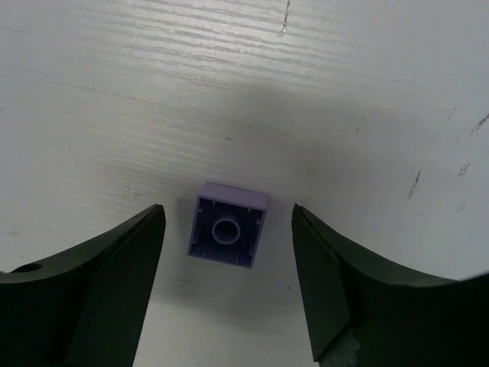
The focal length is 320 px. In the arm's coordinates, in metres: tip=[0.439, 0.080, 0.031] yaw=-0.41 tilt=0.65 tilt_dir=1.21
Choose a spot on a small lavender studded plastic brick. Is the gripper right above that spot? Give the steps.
Small lavender studded plastic brick: pixel (229, 215)
Where the gripper would land: (227, 213)
Error right in the picture ≈ 0.001 m
Error up in the picture ≈ 0.000 m
Picture right, in the arm's axes = (cos(yaw), sin(yaw)) = (cos(-0.41), sin(-0.41)) = (0.917, -0.399)
Picture up, in the arm's axes = (-sin(yaw), cos(yaw)) = (0.399, 0.917)
Move = error right · picture right + error up · picture up = 0.001 · (0.917, -0.399) + 0.000 · (0.399, 0.917) = (0.001, 0.000) m
New position = tip + move = (0.439, 0.080) + (0.001, 0.000) = (0.440, 0.080) m
Distance to move = √(0.001² + 0.000²) = 0.001 m
Lined up (within 0.02 m)? 0.001 < 0.02, so yes
